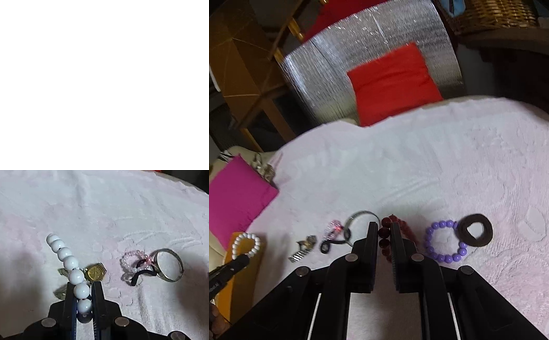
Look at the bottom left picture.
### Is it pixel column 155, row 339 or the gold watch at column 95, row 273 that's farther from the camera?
gold watch at column 95, row 273

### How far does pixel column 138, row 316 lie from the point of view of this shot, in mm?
234

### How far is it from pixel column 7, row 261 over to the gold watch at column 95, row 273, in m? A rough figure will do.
0.13

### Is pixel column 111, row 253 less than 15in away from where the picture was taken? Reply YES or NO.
YES

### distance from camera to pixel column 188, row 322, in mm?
240

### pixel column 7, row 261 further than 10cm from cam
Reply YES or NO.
YES

